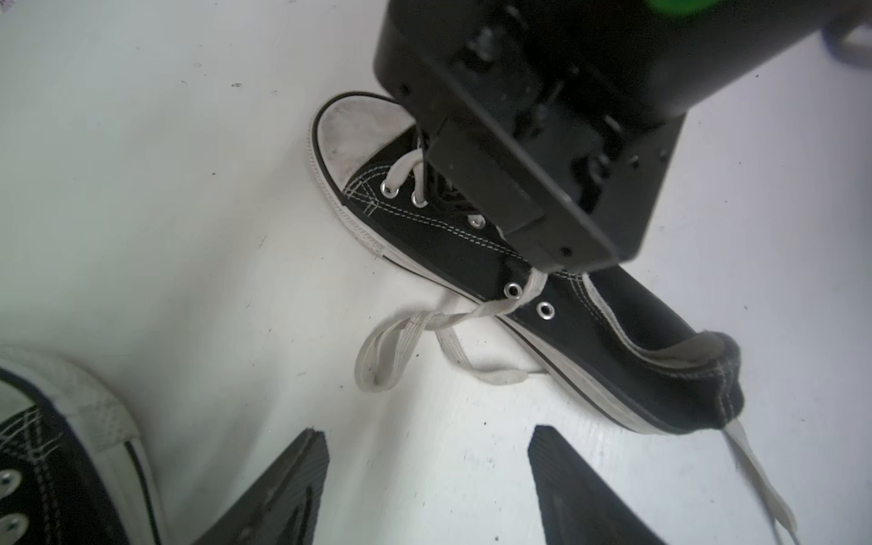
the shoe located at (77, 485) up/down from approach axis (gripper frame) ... down 35 mm
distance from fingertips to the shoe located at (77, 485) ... 141 mm
